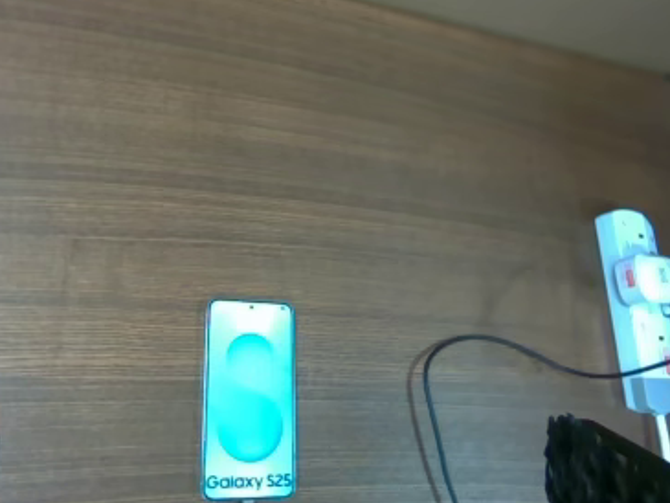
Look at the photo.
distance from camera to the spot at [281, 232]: 50.8 centimetres
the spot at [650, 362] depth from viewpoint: 61.5 centimetres
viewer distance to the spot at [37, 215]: 42.6 centimetres
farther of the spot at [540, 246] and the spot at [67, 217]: the spot at [540, 246]
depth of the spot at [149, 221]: 46.2 centimetres
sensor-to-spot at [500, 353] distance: 56.8 centimetres
